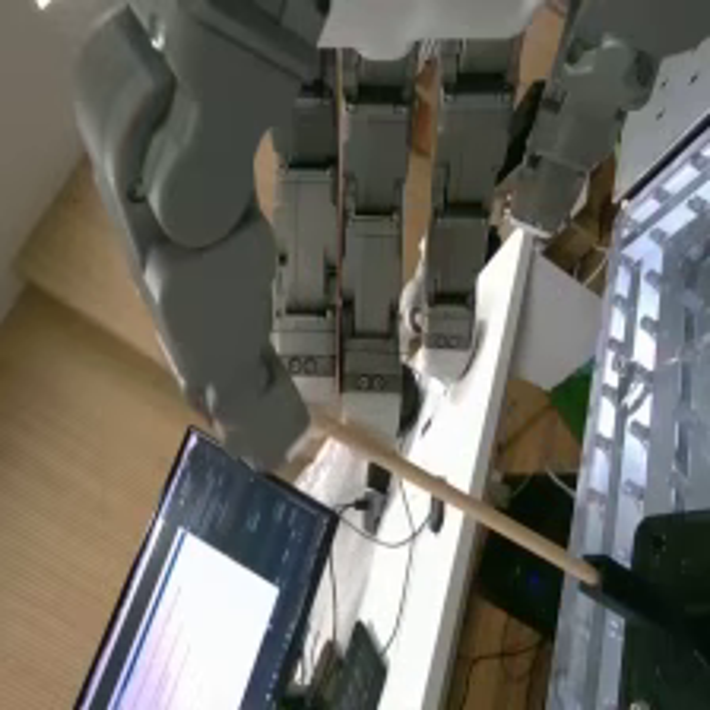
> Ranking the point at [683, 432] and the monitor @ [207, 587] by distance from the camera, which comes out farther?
monitor @ [207, 587]
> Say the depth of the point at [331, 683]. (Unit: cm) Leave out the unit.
76.5
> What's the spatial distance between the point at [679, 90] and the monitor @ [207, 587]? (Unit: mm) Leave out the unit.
840
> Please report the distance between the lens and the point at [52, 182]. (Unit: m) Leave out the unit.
2.415
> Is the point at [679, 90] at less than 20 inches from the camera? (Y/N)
Y
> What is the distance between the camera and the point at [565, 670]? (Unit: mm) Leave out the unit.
213
